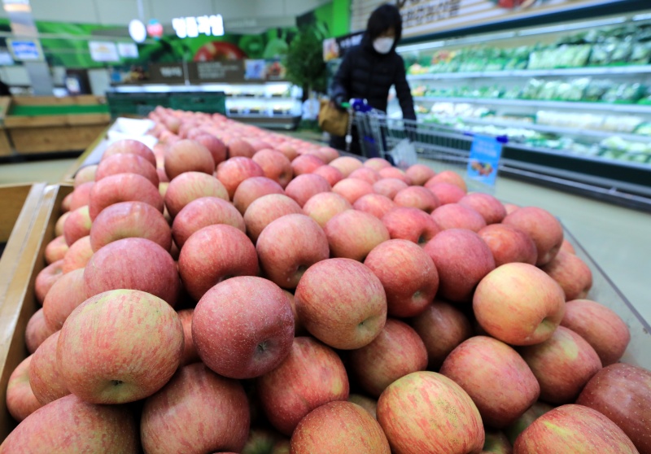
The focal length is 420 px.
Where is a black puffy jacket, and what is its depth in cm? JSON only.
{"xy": [373, 78], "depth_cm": 314.6}
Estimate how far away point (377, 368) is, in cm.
110.2
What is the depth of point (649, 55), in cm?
333.0
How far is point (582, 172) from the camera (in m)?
3.926
